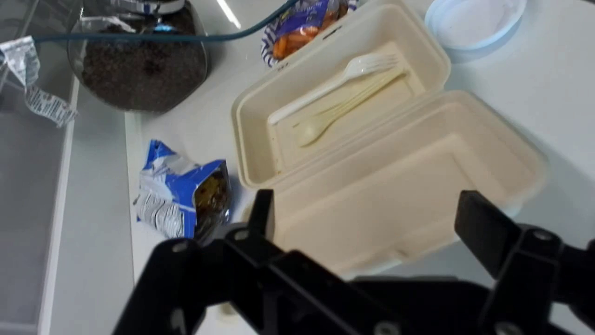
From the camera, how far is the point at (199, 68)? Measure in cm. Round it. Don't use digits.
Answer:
Sixty-three centimetres
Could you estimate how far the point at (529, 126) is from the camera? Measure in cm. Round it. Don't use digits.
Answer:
Twenty-eight centimetres
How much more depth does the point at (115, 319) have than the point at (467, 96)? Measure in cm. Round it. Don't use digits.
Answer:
Sixteen centimetres
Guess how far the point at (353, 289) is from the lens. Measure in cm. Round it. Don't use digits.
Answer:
Eight centimetres
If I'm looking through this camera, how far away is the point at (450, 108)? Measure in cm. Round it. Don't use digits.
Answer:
Thirty-one centimetres
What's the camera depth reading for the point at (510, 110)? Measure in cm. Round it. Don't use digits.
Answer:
Thirty centimetres
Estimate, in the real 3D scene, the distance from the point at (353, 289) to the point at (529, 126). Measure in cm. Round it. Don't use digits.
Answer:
Twenty-seven centimetres
